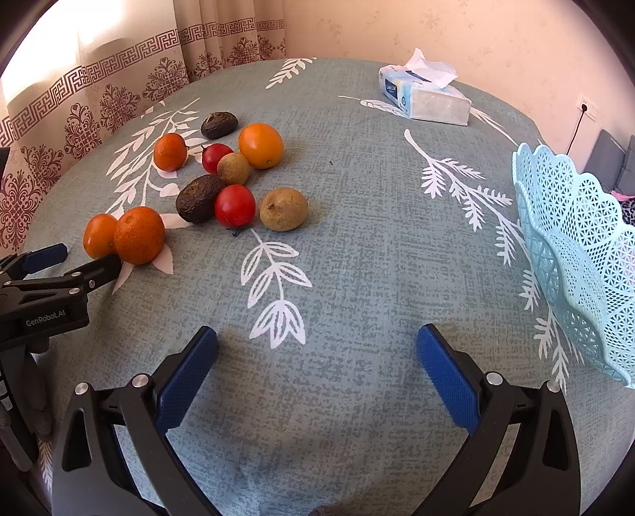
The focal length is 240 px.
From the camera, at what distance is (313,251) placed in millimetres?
140

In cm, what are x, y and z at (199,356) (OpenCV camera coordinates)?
(-4.8, 4.0, 8.8)

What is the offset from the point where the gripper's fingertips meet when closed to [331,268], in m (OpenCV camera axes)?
(0.008, -0.032, 0.003)

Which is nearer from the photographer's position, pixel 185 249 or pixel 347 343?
pixel 347 343

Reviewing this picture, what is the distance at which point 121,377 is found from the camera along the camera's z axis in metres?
0.092

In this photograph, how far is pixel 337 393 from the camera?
9.4cm

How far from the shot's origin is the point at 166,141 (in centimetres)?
18.0

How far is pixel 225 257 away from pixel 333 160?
0.392 feet

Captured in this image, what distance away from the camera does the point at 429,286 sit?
0.123m

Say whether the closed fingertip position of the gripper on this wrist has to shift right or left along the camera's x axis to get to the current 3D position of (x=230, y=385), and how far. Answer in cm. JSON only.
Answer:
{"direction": "left", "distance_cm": 3.9}

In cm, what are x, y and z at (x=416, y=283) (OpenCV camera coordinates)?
(5.6, 1.3, 12.5)

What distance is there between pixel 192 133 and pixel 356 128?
0.196 meters

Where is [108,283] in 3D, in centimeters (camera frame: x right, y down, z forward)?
(-14.9, 1.6, 12.9)

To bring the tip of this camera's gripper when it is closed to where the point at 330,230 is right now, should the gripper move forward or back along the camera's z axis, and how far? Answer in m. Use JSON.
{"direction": "forward", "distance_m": 0.019}

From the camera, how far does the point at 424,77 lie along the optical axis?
0.234m

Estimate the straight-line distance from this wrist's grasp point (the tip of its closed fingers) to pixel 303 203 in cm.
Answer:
7.1

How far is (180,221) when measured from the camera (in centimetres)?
16.0

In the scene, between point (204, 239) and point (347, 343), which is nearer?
point (347, 343)

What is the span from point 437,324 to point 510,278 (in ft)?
0.229

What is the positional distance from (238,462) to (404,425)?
7.3cm

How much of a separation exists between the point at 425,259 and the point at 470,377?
82 mm

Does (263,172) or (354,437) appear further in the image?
(263,172)

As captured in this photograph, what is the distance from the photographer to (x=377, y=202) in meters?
0.161

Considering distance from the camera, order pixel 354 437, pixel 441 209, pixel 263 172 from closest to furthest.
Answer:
1. pixel 354 437
2. pixel 441 209
3. pixel 263 172

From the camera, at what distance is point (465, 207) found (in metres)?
0.158

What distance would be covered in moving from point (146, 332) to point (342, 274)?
116mm

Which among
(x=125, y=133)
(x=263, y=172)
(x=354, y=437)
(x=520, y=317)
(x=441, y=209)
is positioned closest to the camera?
(x=354, y=437)
